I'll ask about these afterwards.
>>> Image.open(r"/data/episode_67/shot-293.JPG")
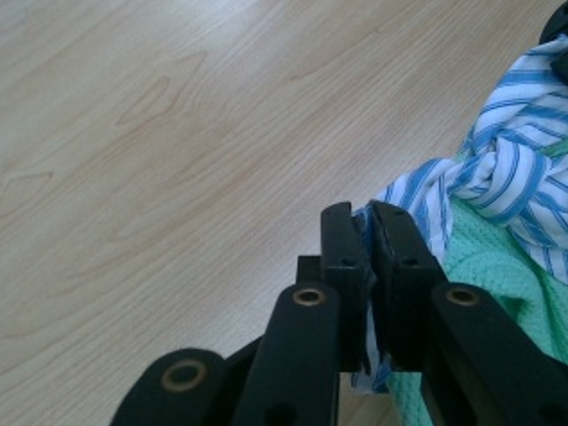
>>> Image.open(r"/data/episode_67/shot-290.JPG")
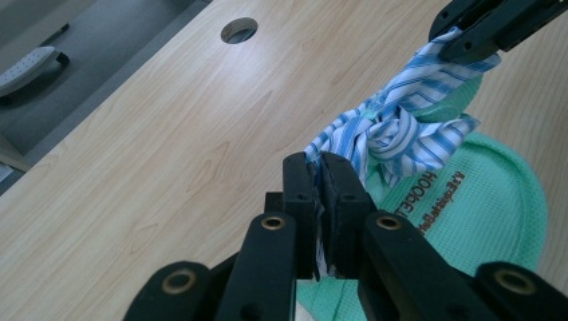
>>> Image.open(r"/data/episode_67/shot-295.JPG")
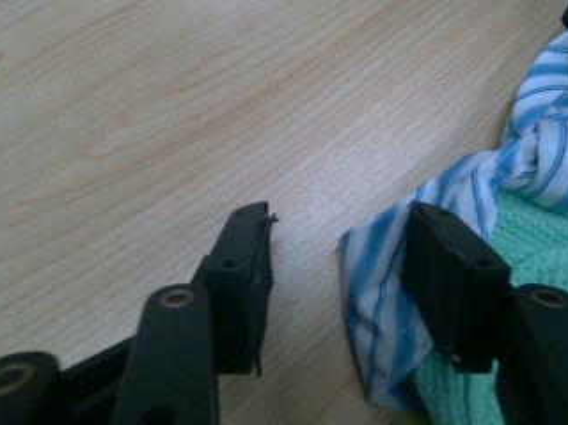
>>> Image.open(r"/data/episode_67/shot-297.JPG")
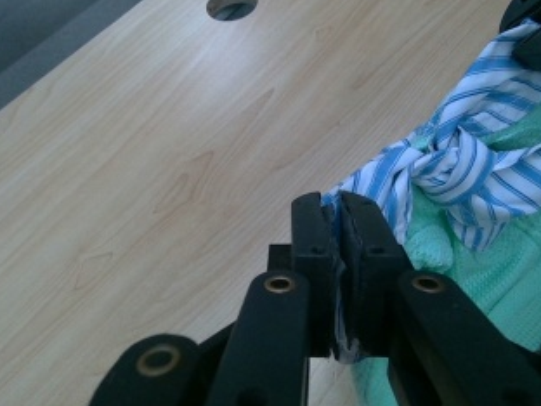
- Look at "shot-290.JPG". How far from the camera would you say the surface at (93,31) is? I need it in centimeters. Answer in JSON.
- {"estimate_cm": 149.5}
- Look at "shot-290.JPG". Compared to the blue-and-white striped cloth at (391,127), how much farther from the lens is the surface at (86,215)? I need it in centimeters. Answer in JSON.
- {"estimate_cm": 16.5}
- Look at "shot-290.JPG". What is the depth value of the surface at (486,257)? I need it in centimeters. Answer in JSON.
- {"estimate_cm": 18.9}
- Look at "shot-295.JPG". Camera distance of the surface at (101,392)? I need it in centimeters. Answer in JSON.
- {"estimate_cm": 6.5}
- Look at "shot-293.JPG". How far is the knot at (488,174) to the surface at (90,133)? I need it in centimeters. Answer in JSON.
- {"estimate_cm": 18.3}
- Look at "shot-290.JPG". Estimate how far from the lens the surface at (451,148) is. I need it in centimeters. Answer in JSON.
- {"estimate_cm": 13.0}
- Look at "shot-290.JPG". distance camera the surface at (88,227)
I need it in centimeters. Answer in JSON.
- {"estimate_cm": 26.9}
